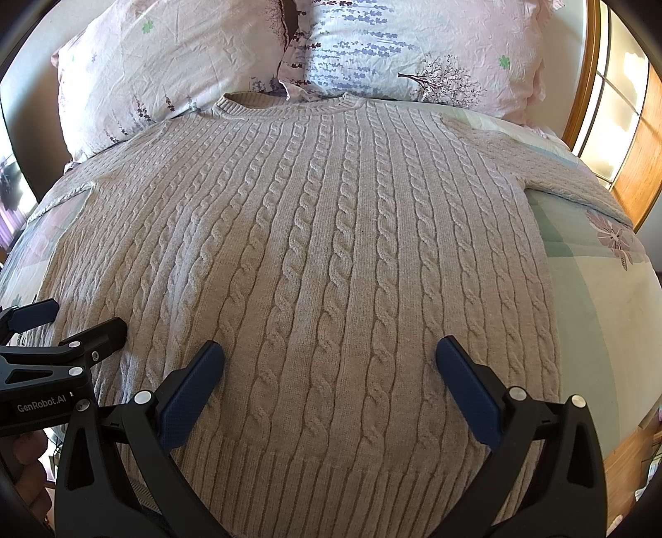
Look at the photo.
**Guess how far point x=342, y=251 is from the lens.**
5.6 in

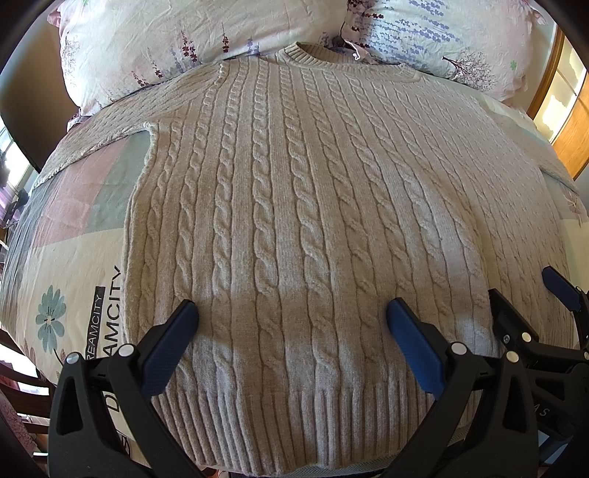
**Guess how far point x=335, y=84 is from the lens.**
9.3 in

